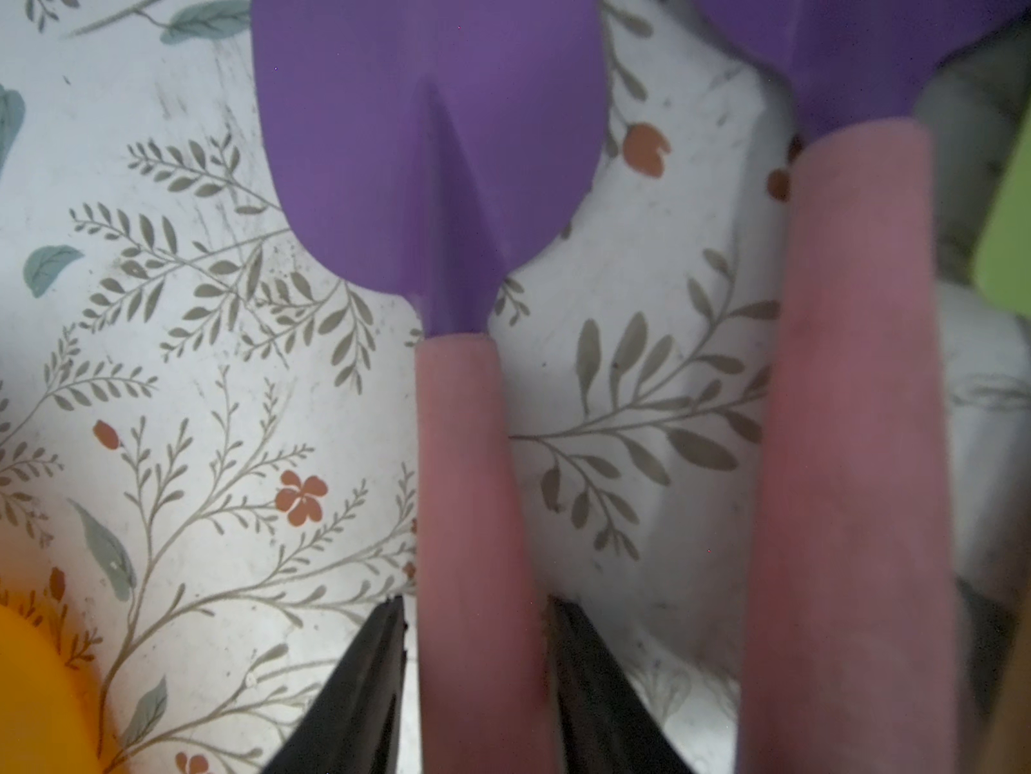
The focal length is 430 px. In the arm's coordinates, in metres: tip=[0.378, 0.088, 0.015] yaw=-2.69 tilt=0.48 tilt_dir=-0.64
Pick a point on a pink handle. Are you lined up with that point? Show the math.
Pink handle: pixel (850, 638)
Spot straight below the gripper: (484, 627)
Gap right in the picture ≈ 0.055 m
Gap up in the picture ≈ 0.020 m, after correcting for the viewing angle (in raw pixels, the point is below the landing spot)
Picture right, in the arm's axes = (cos(yaw), sin(yaw)) = (cos(-2.69), sin(-2.69)) = (-0.900, -0.436)
Picture up, in the arm's axes = (-sin(yaw), cos(yaw)) = (0.436, -0.900)
Move = gap right × picture right + gap up × picture up = 0.055 × (-0.900, -0.436) + 0.020 × (0.436, -0.900) = (-0.041, -0.042) m
Goal = tip + move = (0.378, 0.088) + (-0.041, -0.042) = (0.337, 0.046) m
Distance to move = √((-0.041)² + (-0.042)²) = 0.059 m
Lined up (within 0.02 m)? 0.059 ≥ 0.02, so no
